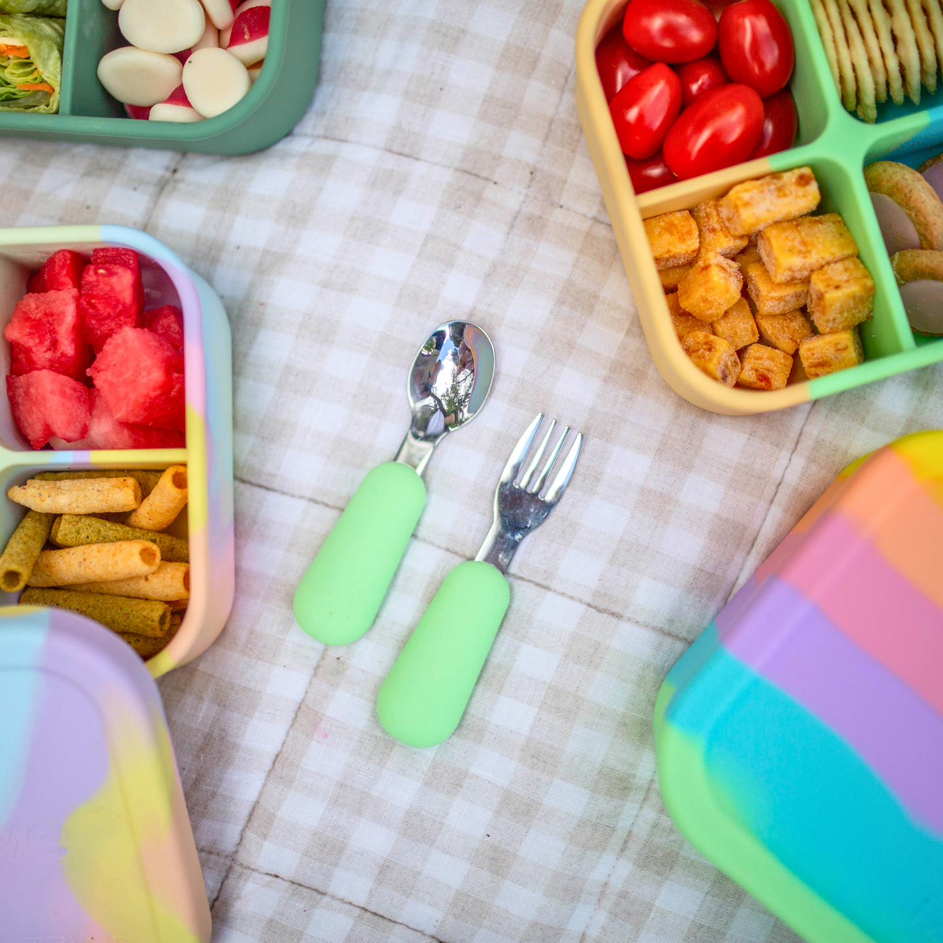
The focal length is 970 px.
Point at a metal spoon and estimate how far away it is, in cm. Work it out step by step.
Location: (393, 491)
Edges: (320, 640), (476, 326)
Size in pixels = sqrt((476 - 320)^2 + (640 - 326)^2) = 351 px
Actual size: about 10.2 cm
Depth = focal length * actual size / size in pixels = 970 * 10.2 / 351 = 28.2 cm
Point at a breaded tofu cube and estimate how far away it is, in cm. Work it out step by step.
Location: (769, 201)
Edges: (720, 218), (818, 184)
Size in pixels = sqrt((818 - 720)^2 + (218 - 184)^2) = 104 px
Actual size: about 2.9 cm
Depth = focal length * actual size / size in pixels = 970 * 2.9 / 104 = 27.0 cm
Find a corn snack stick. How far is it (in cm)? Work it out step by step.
Location: (107, 610)
Edges: (23, 593), (169, 621)
Size in pixels = sqrt((169 - 23)^2 + (621 - 593)^2) = 149 px
Actual size: about 4.1 cm
Depth = focal length * actual size / size in pixels = 970 * 4.1 / 149 = 26.7 cm
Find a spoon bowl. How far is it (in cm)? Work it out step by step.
Location: (445, 387)
Edges: (411, 466), (474, 324)
Size in pixels = sqrt((474 - 411)^2 + (466 - 324)^2) = 155 px
Actual size: about 4.7 cm
Depth = focal length * actual size / size in pixels = 970 * 4.7 / 155 = 29.4 cm
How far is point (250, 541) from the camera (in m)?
0.303
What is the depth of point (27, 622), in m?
0.247
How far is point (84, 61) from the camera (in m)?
0.308
